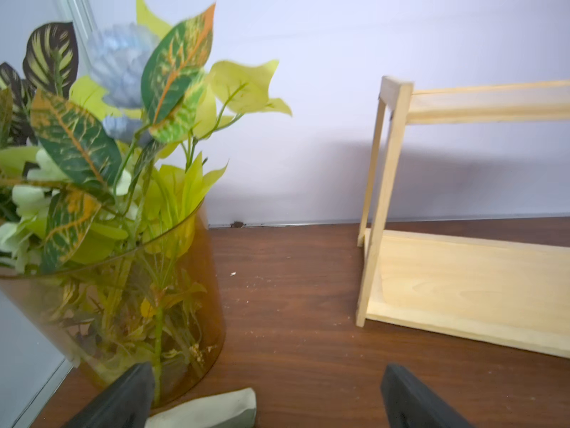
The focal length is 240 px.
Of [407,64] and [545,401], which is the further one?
[407,64]

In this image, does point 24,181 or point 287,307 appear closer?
point 24,181

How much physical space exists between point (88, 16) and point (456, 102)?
0.513 meters

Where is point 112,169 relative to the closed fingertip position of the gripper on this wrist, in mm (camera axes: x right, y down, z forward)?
(-101, -82, 53)

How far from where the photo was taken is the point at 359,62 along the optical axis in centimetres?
40.5

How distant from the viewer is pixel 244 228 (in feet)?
1.553

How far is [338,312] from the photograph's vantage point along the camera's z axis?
0.303m

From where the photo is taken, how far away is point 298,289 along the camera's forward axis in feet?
1.110

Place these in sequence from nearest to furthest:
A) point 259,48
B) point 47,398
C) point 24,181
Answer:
point 24,181 → point 47,398 → point 259,48

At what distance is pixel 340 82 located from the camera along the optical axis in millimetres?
417

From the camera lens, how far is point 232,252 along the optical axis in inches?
16.21

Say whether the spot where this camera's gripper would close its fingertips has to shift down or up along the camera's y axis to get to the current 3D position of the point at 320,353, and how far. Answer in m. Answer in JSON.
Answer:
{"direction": "down", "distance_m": 0.087}

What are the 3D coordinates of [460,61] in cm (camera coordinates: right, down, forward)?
(26.1, -21.3, 40.3)

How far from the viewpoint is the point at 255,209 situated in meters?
0.530

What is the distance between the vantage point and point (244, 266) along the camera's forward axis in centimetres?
38.2

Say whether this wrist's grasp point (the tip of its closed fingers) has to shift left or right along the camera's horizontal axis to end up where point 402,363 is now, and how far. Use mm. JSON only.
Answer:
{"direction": "right", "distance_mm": 128}

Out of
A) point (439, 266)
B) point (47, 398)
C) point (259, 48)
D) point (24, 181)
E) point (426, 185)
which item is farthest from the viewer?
point (426, 185)

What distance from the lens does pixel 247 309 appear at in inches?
12.15

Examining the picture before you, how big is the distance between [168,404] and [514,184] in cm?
64.0

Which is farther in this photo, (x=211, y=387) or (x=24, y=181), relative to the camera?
(x=211, y=387)

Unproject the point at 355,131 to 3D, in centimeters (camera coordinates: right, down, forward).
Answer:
(12.2, -13.5, 45.2)

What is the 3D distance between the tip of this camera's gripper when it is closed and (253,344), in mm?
196

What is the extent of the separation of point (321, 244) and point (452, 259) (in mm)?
181

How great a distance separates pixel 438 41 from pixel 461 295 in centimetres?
33.8

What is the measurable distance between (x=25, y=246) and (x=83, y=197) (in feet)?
0.160

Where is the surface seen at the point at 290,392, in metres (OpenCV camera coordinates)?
(0.005, 0.161, 0.224)

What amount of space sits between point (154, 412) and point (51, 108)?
0.804ft
